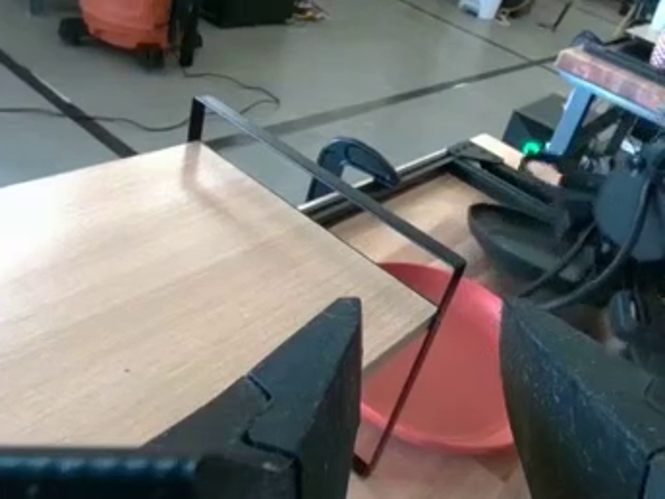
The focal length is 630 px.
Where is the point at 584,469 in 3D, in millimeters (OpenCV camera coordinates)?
(30, 26, 72)

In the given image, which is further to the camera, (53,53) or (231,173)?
(53,53)

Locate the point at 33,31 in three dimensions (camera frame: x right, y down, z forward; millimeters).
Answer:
(-1352, -992, 2900)

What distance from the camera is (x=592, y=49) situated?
171.5 cm

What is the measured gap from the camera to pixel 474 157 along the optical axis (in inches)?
32.30

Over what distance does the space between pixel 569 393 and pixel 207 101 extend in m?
0.354

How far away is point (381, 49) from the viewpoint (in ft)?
12.924

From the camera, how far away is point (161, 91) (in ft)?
8.974

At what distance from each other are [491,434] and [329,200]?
30.8 centimetres

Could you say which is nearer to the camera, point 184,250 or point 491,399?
point 184,250

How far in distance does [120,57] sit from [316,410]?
315.2 centimetres

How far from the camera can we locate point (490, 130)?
3192 millimetres

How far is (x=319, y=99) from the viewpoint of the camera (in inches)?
119.35

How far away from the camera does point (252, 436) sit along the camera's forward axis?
62 mm

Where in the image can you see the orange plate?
[437, 372]

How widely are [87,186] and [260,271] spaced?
10.7cm

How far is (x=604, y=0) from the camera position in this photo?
4892mm

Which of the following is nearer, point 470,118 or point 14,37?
point 14,37
